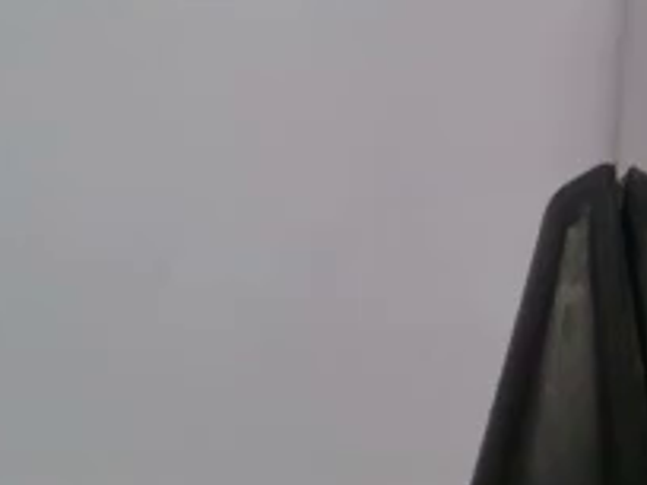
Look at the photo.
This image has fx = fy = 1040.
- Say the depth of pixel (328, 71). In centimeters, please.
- around 58.5 cm
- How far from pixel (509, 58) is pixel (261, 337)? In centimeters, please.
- around 27.1 cm
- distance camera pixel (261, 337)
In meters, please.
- around 0.721 m
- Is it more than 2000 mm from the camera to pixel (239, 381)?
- nope
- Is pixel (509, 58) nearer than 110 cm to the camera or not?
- yep
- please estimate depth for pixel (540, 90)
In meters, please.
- around 0.567 m
